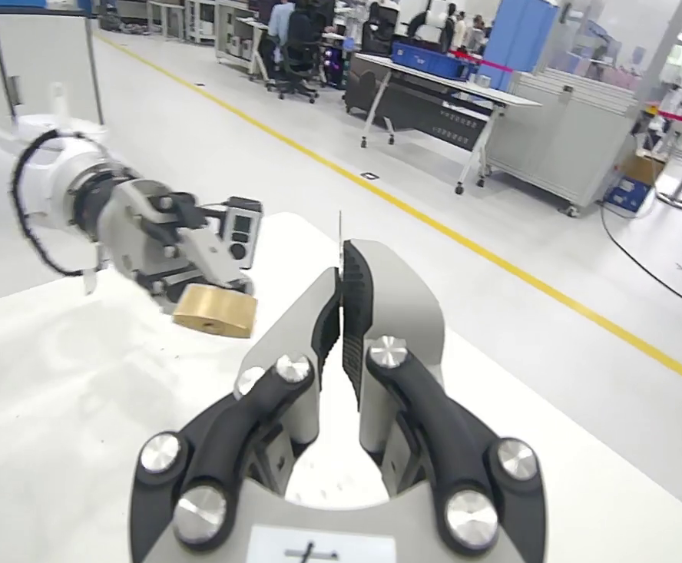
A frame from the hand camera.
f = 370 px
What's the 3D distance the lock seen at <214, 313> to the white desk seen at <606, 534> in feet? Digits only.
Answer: 1.4
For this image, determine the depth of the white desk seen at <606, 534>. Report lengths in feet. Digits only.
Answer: 1.2
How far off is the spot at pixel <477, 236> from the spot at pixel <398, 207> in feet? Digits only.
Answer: 1.8
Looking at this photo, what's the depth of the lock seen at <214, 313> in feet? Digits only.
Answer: 0.7
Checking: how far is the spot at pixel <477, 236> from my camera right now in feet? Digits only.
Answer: 7.9
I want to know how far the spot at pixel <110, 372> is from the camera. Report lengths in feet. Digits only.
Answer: 1.4
